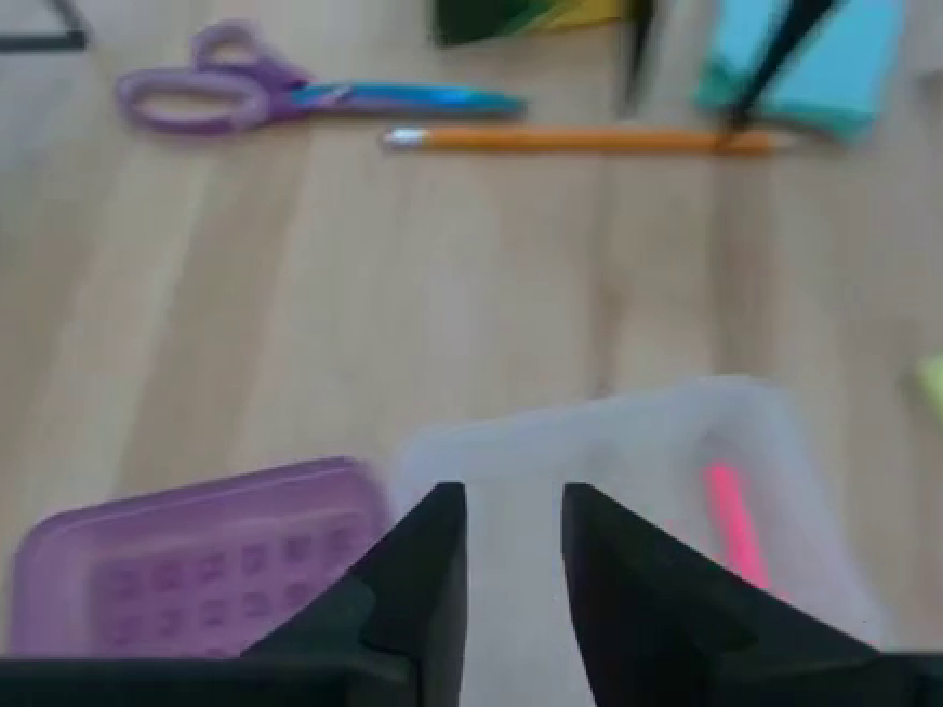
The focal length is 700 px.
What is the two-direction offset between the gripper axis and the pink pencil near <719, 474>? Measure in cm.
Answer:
right 9, then down 6
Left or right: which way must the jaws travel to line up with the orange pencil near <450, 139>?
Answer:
left
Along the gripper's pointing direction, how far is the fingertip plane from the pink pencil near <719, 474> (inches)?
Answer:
5
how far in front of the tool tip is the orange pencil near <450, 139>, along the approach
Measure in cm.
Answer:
26
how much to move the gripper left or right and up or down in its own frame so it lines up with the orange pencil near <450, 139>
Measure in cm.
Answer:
left 1, then up 6
